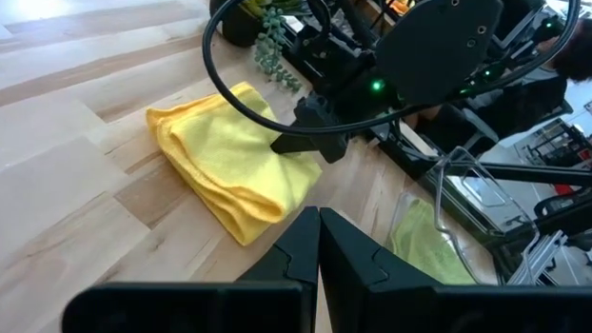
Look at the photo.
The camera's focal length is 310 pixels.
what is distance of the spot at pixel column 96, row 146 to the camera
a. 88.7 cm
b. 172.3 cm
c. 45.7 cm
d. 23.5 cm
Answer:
d
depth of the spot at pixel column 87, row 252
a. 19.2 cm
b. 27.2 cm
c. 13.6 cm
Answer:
a
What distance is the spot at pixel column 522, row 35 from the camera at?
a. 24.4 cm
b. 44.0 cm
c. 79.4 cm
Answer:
a
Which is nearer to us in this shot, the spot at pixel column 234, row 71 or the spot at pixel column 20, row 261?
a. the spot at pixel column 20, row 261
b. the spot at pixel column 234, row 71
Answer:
a
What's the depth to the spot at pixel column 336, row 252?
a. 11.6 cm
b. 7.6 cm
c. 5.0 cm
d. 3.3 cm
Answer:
b
